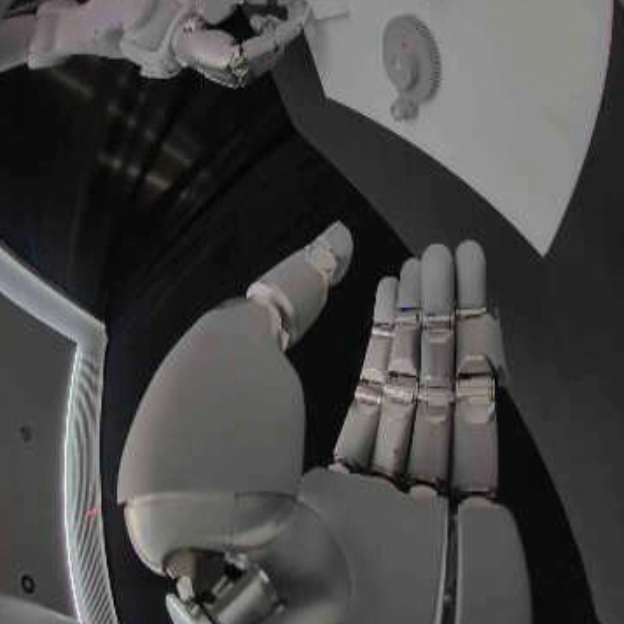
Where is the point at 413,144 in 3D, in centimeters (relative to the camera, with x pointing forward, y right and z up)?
(23.0, 11.1, 15.3)

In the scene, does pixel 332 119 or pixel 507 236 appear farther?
pixel 332 119

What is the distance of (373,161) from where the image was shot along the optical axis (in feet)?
1.17

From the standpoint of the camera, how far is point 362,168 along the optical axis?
1.376 ft

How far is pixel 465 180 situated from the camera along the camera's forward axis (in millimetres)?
174

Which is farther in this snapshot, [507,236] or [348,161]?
[348,161]

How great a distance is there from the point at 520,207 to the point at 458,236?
11.5 cm

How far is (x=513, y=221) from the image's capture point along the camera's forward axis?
139 mm

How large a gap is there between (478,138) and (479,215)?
0.232ft

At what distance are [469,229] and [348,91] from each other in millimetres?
230

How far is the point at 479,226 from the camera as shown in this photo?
193mm

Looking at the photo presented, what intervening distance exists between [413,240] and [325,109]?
0.27 m

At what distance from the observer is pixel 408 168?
0.887 ft

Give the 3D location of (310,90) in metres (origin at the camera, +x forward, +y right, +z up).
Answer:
(0.420, -0.007, 0.370)

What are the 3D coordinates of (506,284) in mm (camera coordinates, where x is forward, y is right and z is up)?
(191, 193, 26)

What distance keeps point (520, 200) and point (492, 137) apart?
0.04m

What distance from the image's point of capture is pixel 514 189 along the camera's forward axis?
0.12m

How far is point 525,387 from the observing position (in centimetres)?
21.7

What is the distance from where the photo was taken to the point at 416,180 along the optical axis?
0.877 feet

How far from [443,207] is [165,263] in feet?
4.70

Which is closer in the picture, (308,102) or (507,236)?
(507,236)
